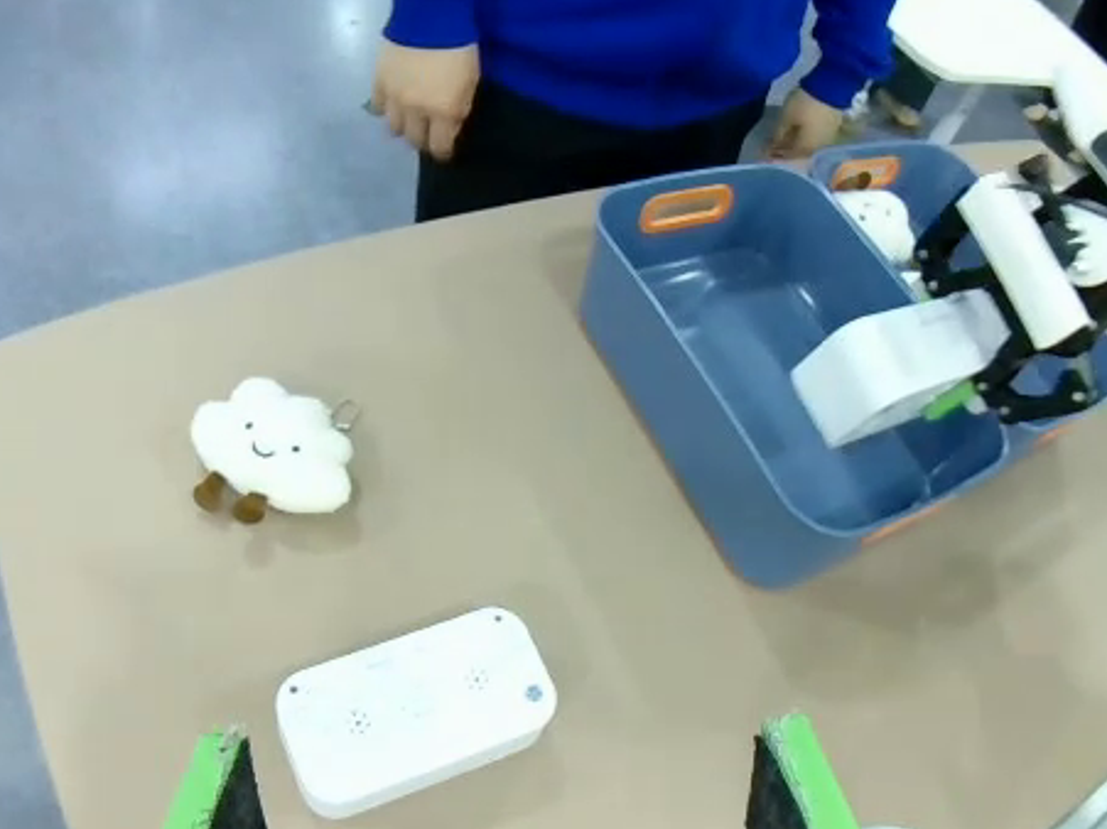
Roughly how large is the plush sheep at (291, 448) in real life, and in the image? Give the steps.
Physical size ≈ 9.0 cm
Edge pixels: (198, 452), (350, 446)
Size in pixels = sqrt((350 - 198)^2 + (452 - 446)^2) = 152 px
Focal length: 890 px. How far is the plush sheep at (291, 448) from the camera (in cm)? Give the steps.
Distance = focal length * physical size / size in pixels = 890 * 9.0 / 152 = 52.7 cm
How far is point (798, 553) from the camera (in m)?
0.49
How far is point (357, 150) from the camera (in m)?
1.93
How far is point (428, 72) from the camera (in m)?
0.63
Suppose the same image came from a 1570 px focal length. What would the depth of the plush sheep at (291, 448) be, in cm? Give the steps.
Distance = focal length * physical size / size in pixels = 1570 * 9.0 / 152 = 93.0 cm
